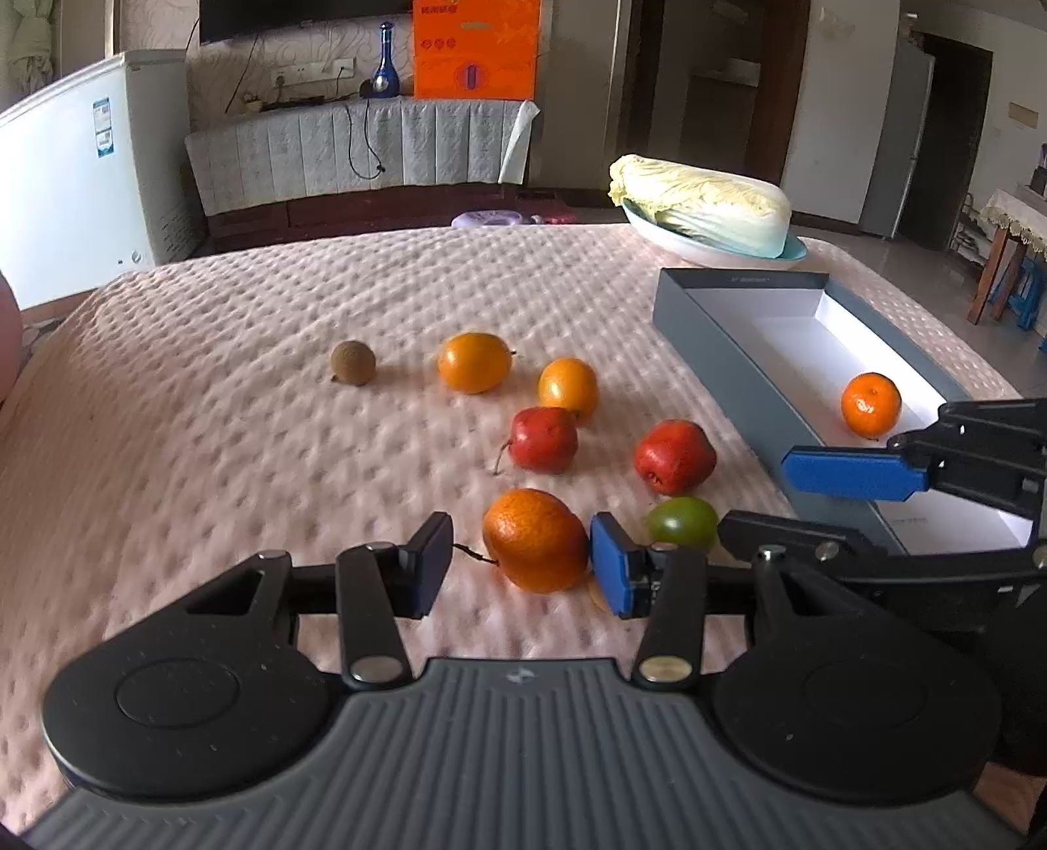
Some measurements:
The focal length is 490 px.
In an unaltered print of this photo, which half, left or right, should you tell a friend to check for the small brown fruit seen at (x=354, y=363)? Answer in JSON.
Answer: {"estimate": "left"}
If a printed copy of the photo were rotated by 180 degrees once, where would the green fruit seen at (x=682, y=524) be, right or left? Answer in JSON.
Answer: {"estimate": "left"}
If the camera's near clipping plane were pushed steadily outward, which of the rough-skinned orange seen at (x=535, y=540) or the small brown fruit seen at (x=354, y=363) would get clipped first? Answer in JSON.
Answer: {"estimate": "the rough-skinned orange"}
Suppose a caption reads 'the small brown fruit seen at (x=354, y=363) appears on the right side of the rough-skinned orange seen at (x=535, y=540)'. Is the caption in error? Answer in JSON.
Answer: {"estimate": "yes"}
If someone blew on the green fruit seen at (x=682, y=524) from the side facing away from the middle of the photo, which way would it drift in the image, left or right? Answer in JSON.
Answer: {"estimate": "left"}
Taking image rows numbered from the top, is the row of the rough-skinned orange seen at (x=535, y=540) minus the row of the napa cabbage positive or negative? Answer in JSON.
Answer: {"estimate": "positive"}
